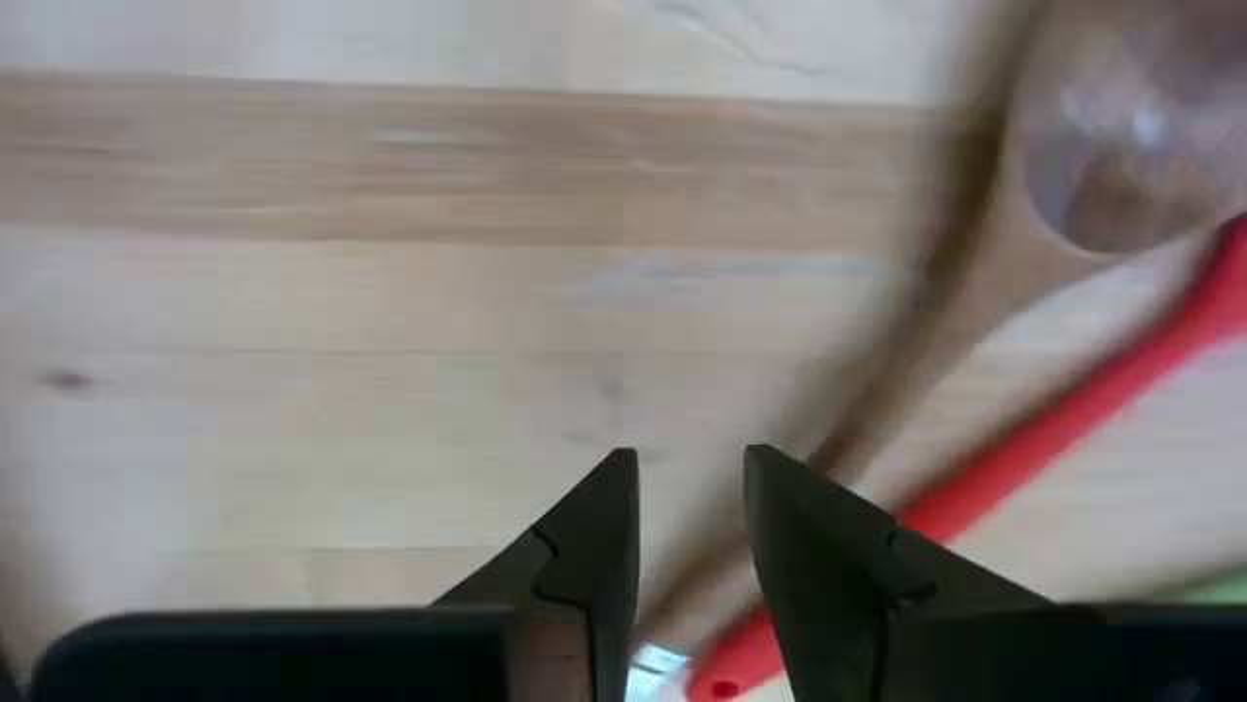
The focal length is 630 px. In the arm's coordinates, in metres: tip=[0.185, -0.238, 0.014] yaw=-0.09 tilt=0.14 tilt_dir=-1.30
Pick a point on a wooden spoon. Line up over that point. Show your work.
Wooden spoon: at (1123, 153)
Going straight down, the gripper lands at: (671, 393)
Offset right in the image ≈ 0.079 m
Offset up in the image ≈ 0.048 m
Image right, in the arm's axes = (cos(yaw), sin(yaw)) = (cos(-0.09), sin(-0.09)) = (0.996, -0.090)
Image up, in the arm's axes = (-sin(yaw), cos(yaw)) = (0.090, 0.996)
Move = offset right × image right + offset up × image up = 0.079 × (0.996, -0.090) + 0.048 × (0.090, 0.996) = (0.083, 0.041) m
Goal = tip + move = (0.185, -0.238) + (0.083, 0.041) = (0.268, -0.197) m
Length of the move = √(0.083² + 0.041²) = 0.093 m
Lined up before moving (within 0.02 m)? 0.093 ≥ 0.02, so no
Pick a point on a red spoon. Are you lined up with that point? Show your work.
Red spoon: at (1205, 320)
Going straight down, the gripper lands at: (671, 393)
Offset right in the image ≈ 0.108 m
Offset up in the image ≈ 0.015 m
Image right, in the arm's axes = (cos(yaw), sin(yaw)) = (cos(-0.09), sin(-0.09)) = (0.996, -0.090)
Image up, in the arm's axes = (-sin(yaw), cos(yaw)) = (0.090, 0.996)
Move = offset right × image right + offset up × image up = 0.108 × (0.996, -0.090) + 0.015 × (0.090, 0.996) = (0.109, 0.005) m
Goal = tip + move = (0.185, -0.238) + (0.109, 0.005) = (0.294, -0.233) m
Length of the move = √(0.109² + 0.005²) = 0.109 m
Lined up (within 0.02 m)? 0.109 ≥ 0.02, so no
